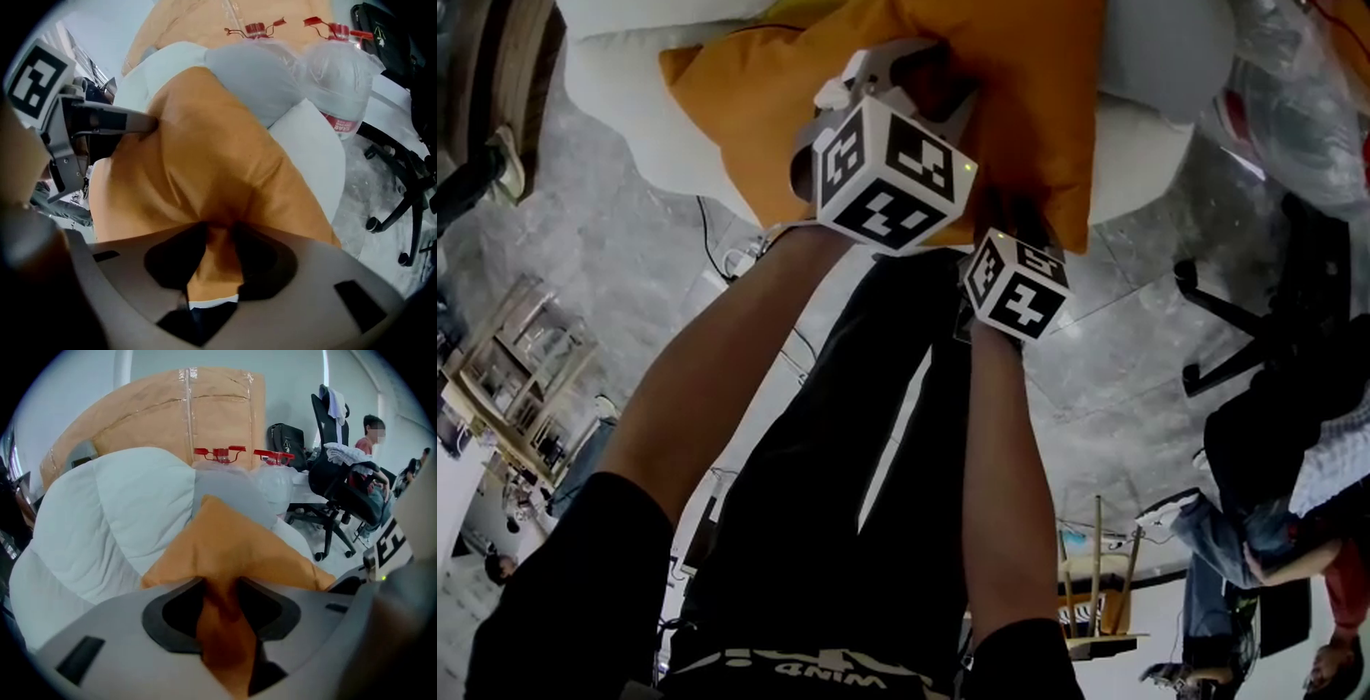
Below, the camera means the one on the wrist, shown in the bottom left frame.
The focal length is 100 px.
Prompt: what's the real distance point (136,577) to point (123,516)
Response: Looks like 14.7 centimeters.

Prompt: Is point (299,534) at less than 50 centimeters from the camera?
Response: yes

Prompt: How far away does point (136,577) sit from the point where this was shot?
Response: Somewhere near 19.3 centimeters.

